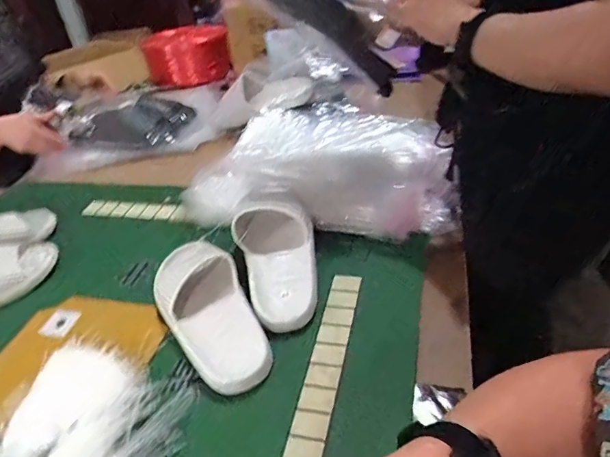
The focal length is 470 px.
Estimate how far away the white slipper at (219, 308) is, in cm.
62.4
